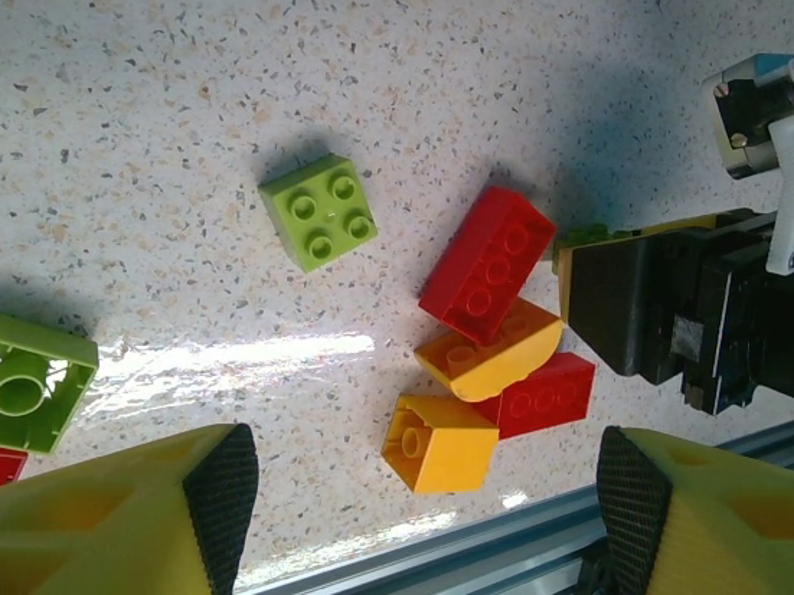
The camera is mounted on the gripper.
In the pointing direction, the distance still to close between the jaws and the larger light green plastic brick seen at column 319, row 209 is 115mm.
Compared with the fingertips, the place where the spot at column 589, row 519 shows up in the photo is lower.
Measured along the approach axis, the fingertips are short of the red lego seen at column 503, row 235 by 154mm.
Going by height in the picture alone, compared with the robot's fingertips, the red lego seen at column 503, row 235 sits higher.
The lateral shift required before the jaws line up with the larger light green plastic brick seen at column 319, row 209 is 39mm left.
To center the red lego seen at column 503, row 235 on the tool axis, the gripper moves 33mm right and 33mm down.
